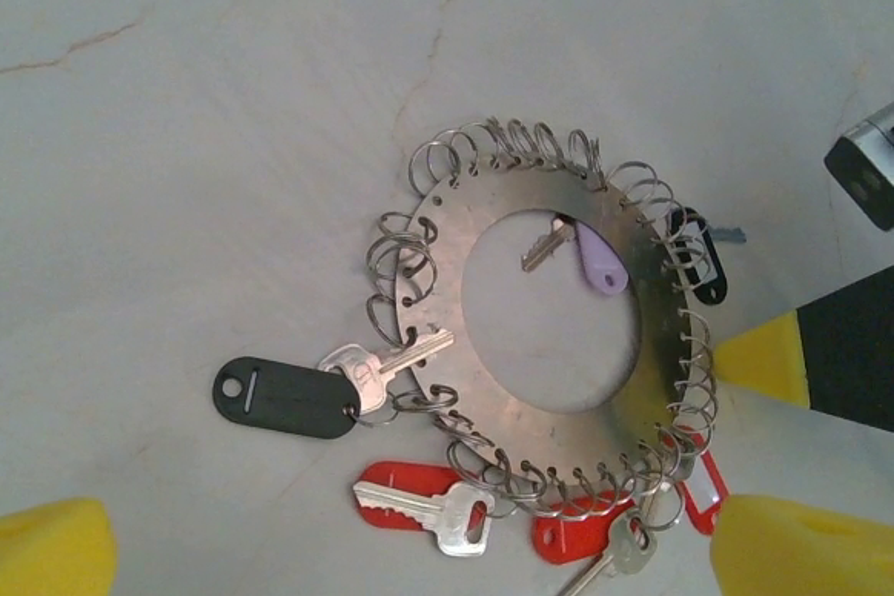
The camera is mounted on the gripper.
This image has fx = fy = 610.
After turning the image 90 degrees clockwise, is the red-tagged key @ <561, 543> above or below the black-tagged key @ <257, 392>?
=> Below
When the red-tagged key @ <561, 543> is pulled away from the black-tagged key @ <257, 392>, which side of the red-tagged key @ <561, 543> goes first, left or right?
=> Right
